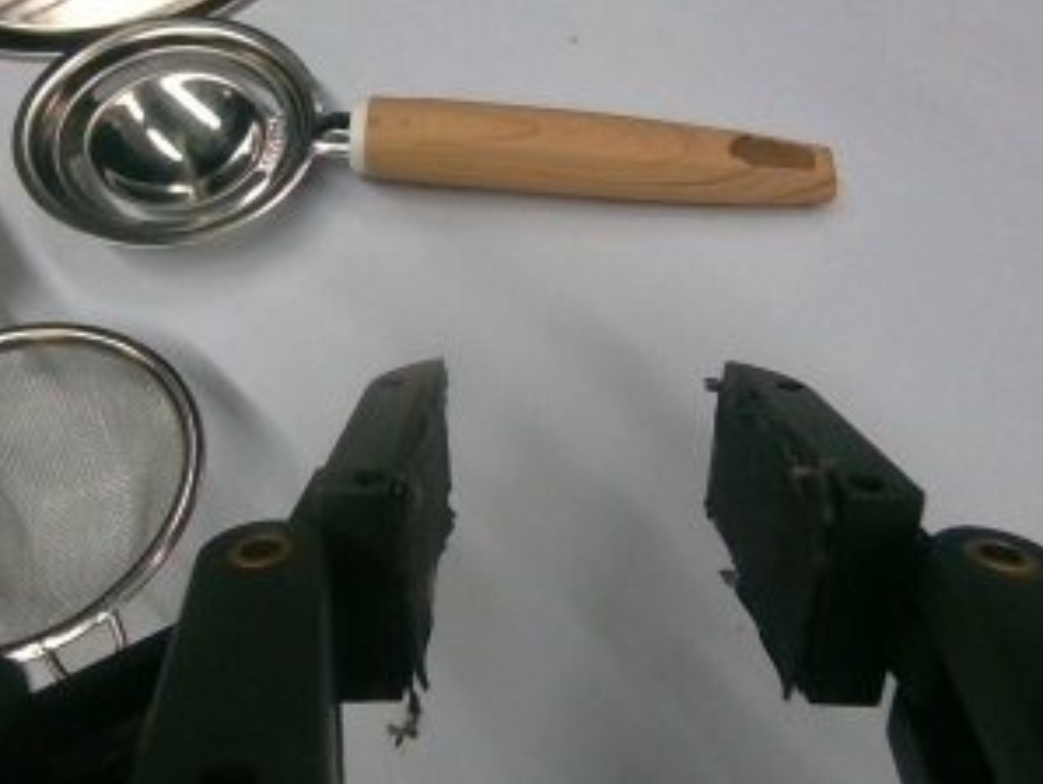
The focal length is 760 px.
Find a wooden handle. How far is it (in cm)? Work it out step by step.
Pixel: (439, 141)
Edge pixels: (360, 136), (835, 173)
Apparent size = sqrt((835 - 360)^2 + (173 - 136)^2) = 476 px
Actual size: about 11.9 cm
Distance from the camera = focal length * actual size / apparent size = 760 * 11.9 / 476 = 19.0 cm
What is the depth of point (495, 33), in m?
0.221
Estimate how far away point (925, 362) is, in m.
0.185
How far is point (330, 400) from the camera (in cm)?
17.6
